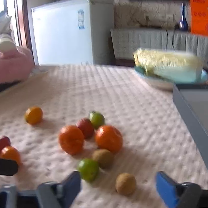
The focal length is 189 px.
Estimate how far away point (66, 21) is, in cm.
166.6
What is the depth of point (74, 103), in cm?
40.0
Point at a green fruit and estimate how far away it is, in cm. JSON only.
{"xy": [88, 169], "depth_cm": 21.0}
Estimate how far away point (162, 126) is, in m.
0.312
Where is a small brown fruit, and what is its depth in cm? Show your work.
Pixel: (126, 183)
Endpoints: (126, 172), (126, 196)
Size in pixels = 196 - 172 = 24 px
Real size ≈ 2.6 cm
Depth = focal length * real size / size in pixels = 189 * 2.6 / 24 = 20.5 cm
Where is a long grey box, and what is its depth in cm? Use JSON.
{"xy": [199, 135], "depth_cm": 24.7}
